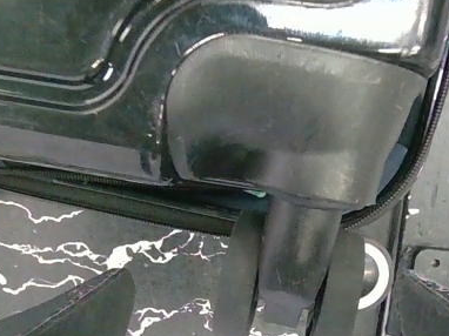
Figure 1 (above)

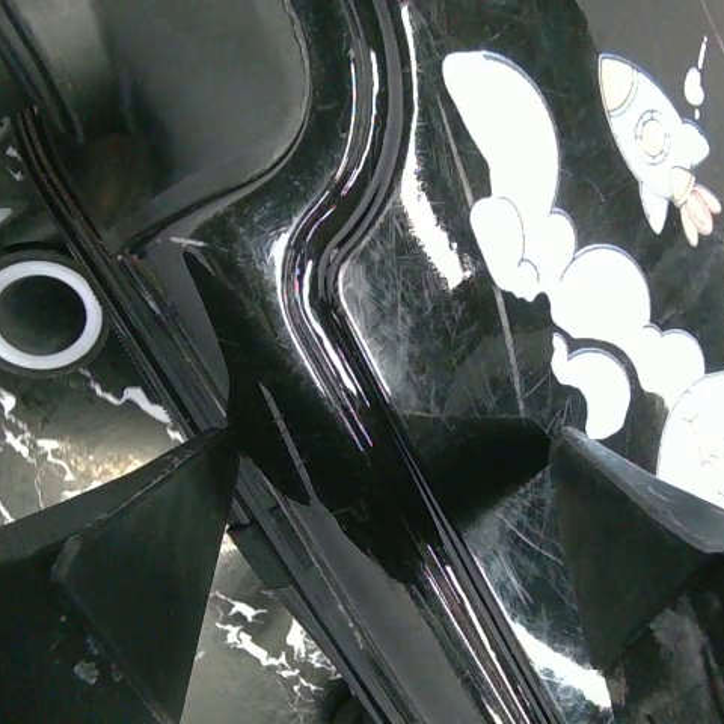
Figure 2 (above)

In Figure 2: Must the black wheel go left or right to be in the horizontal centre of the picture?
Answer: right
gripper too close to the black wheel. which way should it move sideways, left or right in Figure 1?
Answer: left
